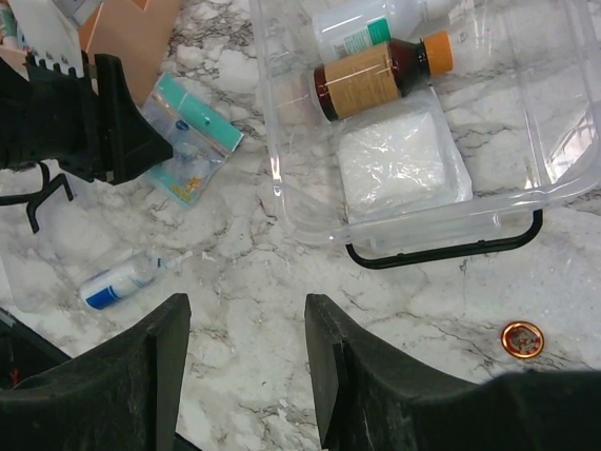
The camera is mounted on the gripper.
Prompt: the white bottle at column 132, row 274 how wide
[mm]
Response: 32 mm

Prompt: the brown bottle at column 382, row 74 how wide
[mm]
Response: 40 mm

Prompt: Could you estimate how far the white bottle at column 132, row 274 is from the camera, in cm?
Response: 41.4 cm

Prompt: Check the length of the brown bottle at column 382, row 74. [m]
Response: 0.098 m

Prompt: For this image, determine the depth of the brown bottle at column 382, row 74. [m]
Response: 0.301 m

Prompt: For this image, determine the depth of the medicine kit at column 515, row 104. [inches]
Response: 11.8 in

